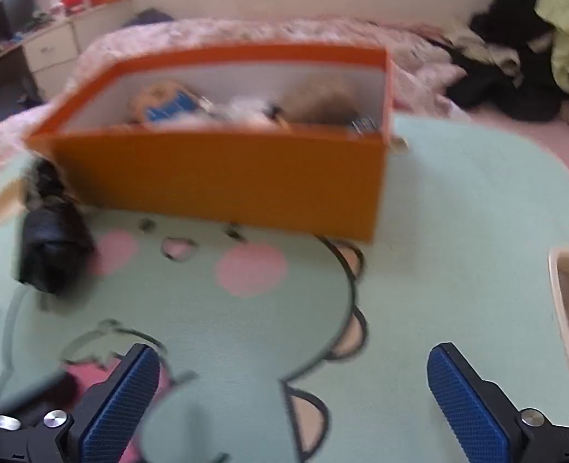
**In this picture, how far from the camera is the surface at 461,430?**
0.075 m

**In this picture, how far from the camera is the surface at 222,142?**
0.141 m

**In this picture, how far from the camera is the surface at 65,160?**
0.179 m

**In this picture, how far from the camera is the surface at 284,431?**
0.115 m

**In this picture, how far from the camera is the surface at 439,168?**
0.217 m

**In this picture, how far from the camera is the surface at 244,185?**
0.163 m

